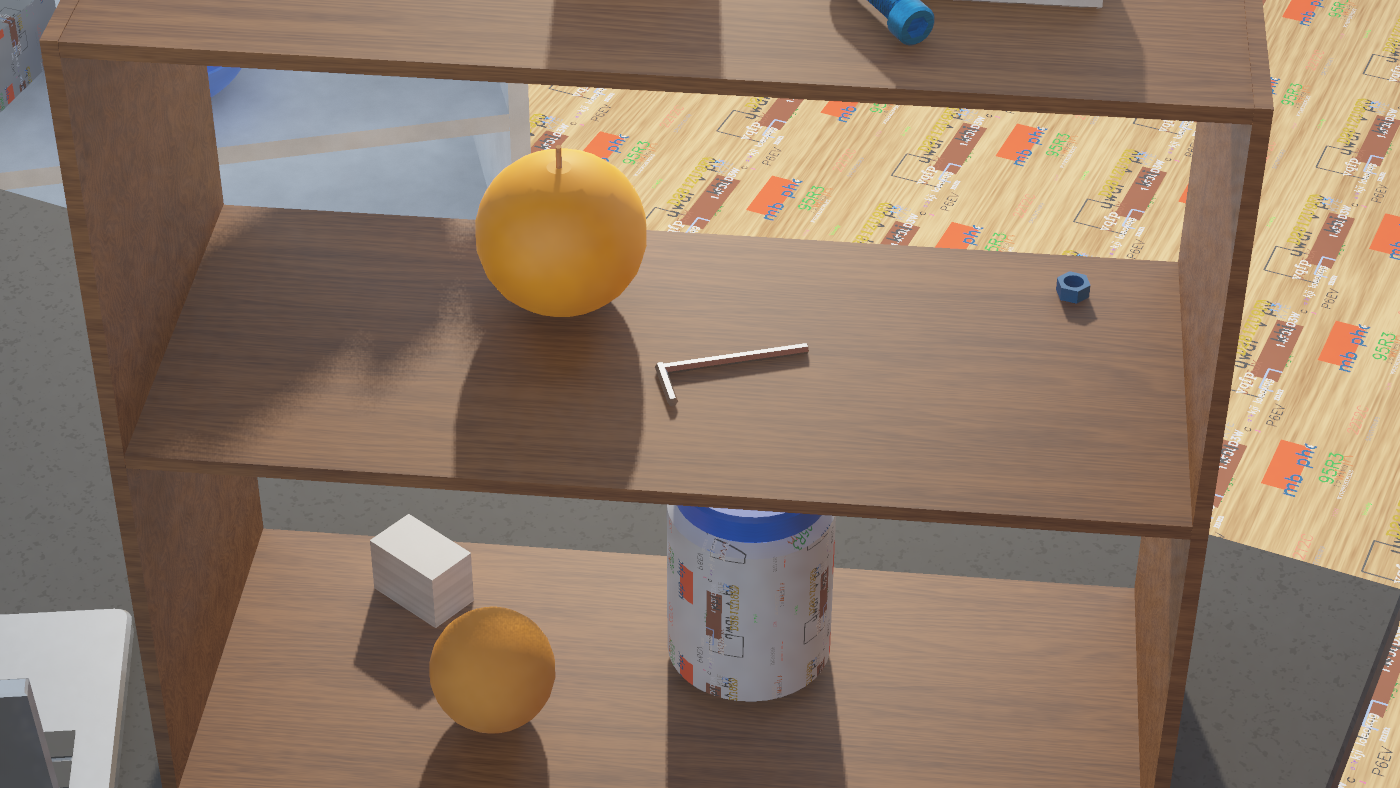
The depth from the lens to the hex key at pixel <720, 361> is 1.19 metres.
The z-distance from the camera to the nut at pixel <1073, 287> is 1.23 metres.
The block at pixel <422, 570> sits 1.34 metres from the camera.
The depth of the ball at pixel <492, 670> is 1.26 metres.
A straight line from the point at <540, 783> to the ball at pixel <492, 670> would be 0.06 metres long.
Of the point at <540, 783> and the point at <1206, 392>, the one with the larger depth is the point at <540, 783>.
